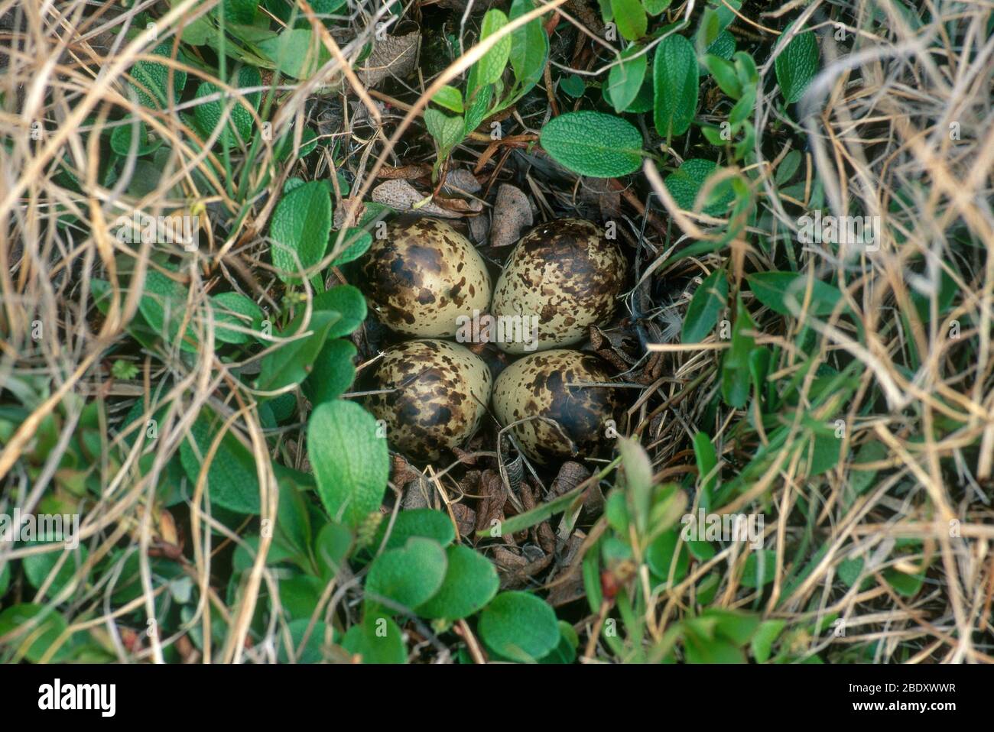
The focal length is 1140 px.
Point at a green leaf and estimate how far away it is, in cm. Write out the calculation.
Pixel: (347, 460)
Edge pixels: (335, 401), (360, 523)
Size in the image = sqrt((360 - 335)^2 + (523 - 401)^2) = 125 px
Real size ≈ 2.4 cm
Depth = focal length * real size / size in the image = 1140 * 2.4 / 125 = 21.9 cm
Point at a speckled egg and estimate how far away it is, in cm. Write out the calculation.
Pixel: (560, 283)
Edge pixels: (500, 348), (605, 232)
Size in the image = sqrt((605 - 500)^2 + (348 - 232)^2) = 156 px
Real size ≈ 3.5 cm
Depth = focal length * real size / size in the image = 1140 * 3.5 / 156 = 25.6 cm
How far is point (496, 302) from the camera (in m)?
0.262
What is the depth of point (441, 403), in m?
0.243
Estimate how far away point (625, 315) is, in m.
0.264
